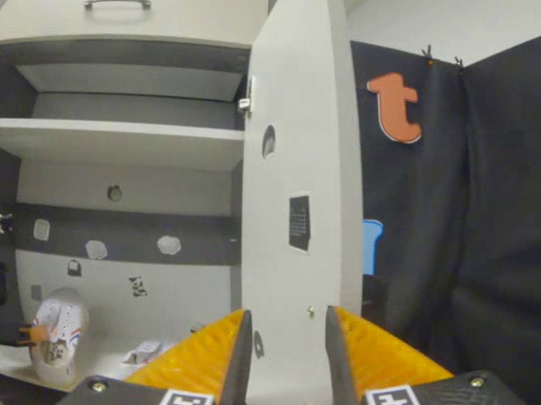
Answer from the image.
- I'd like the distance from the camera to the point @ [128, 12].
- 15.5 in
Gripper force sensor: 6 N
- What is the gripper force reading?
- The gripper force reading is 6 N.
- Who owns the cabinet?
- Can't tell from the photo.
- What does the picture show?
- A gripper with orange fingers faces an open pale cabinet with shelves and stickers, beside a dark curtain with an orange letter t on it.
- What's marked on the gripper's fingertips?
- Black-and-white square markers.
